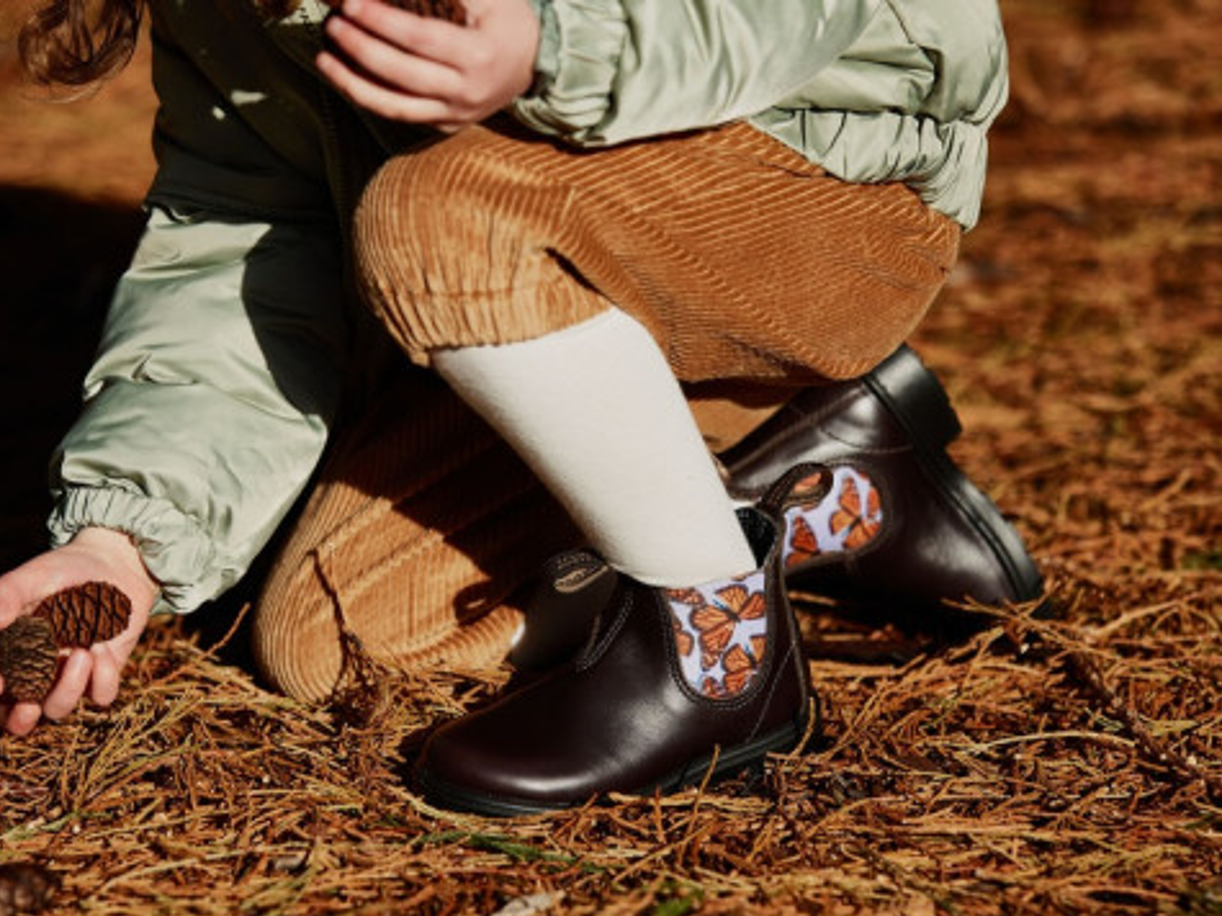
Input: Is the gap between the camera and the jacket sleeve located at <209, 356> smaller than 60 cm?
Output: No
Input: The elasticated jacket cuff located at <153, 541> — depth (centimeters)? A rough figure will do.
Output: 122 cm
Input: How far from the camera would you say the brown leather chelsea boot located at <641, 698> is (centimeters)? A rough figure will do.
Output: 119 cm
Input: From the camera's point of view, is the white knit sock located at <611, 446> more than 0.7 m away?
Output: Yes
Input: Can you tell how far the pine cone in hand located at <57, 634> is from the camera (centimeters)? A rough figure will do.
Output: 116 cm
